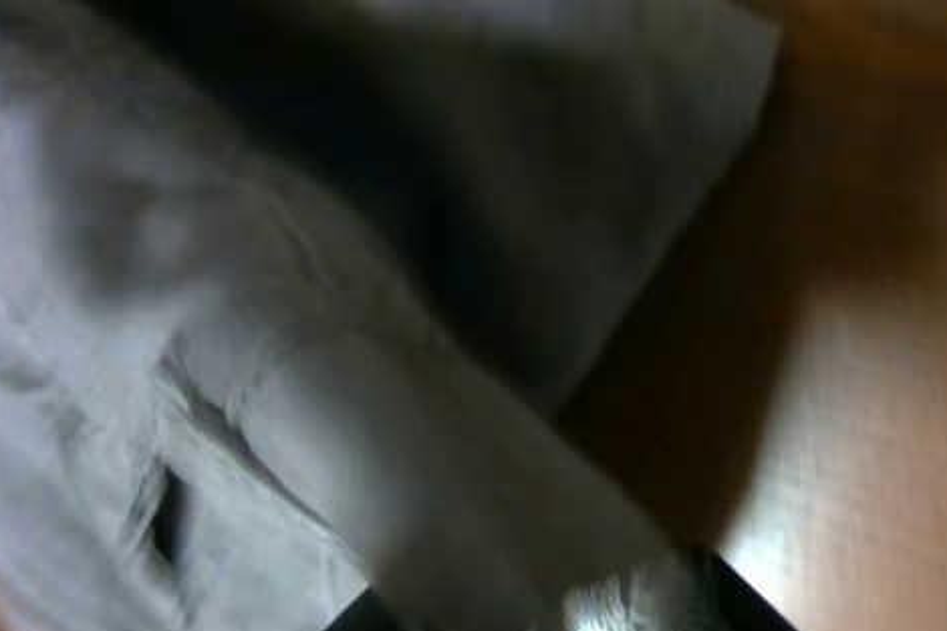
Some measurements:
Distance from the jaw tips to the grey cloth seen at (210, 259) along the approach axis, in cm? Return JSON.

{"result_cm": 8.3}

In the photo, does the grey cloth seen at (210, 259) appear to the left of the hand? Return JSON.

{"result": true}

